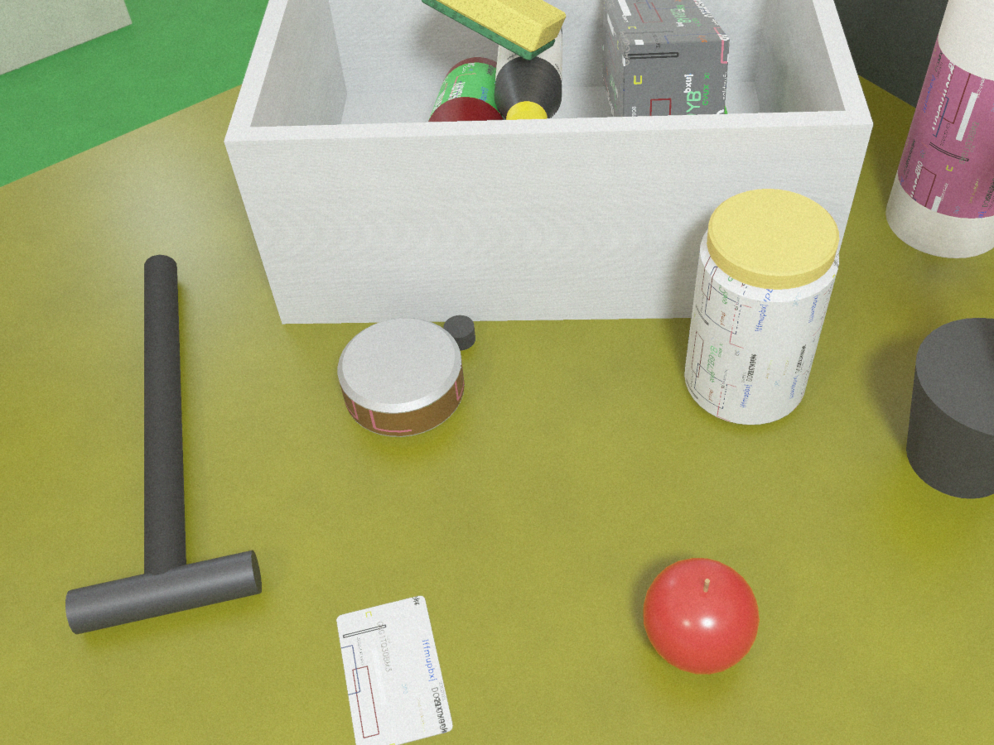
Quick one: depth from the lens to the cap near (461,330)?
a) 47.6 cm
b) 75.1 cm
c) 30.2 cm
b
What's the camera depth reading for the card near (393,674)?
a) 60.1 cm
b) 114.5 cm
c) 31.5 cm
a
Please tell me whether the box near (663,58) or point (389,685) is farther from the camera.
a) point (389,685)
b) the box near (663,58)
b
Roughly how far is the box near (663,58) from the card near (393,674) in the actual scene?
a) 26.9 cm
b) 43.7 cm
b
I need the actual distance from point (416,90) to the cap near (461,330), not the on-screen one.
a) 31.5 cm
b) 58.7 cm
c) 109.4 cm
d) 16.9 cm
a
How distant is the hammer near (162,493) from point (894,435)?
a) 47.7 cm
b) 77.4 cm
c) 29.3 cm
a
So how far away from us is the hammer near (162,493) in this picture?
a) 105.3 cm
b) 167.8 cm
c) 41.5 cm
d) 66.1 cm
d
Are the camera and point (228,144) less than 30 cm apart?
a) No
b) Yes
a
